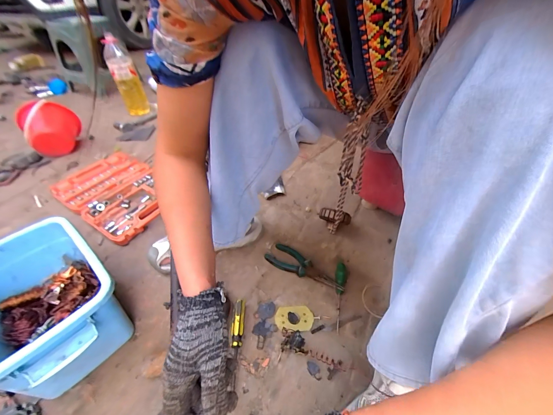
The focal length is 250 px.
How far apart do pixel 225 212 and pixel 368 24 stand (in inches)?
12.70

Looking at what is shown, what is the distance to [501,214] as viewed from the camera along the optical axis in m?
0.153

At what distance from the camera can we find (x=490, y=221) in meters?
0.161

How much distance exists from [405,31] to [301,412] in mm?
496

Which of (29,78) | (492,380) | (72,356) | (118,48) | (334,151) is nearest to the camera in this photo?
(492,380)

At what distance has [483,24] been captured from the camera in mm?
138

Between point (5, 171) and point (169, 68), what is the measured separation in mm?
1059

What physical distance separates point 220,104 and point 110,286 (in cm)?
32.3

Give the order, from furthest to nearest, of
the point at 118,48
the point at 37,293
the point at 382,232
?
the point at 118,48
the point at 382,232
the point at 37,293

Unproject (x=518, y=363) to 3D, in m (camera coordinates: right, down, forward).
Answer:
(0.181, 0.117, 0.190)

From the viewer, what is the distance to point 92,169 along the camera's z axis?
87.8 cm

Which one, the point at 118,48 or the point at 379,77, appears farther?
the point at 118,48

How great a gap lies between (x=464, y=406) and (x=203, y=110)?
1.250ft

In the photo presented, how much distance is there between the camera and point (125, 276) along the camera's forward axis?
57.7 cm

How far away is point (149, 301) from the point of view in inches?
21.33

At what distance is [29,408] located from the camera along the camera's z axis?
15.76 inches

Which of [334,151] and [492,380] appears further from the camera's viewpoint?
[334,151]

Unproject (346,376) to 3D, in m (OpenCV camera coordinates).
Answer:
(0.118, 0.285, 0.428)

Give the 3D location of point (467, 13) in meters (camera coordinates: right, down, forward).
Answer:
(0.111, -0.113, 0.148)

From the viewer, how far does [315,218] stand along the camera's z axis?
70.9 centimetres

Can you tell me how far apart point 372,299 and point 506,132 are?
0.456m

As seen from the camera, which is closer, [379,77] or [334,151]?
[379,77]

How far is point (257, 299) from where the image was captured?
1.768 ft
